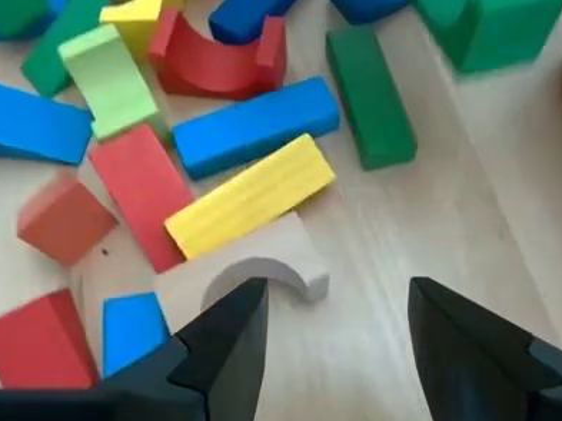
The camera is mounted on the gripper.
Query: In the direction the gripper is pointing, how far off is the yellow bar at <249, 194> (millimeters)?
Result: 87mm
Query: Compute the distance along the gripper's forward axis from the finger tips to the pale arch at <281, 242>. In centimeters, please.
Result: 6.3cm
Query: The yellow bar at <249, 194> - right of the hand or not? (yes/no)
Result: No
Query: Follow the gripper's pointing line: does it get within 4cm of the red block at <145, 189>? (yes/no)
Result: No
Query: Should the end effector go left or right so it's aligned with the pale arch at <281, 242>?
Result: Left
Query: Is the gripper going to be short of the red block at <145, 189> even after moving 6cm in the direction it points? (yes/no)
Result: Yes
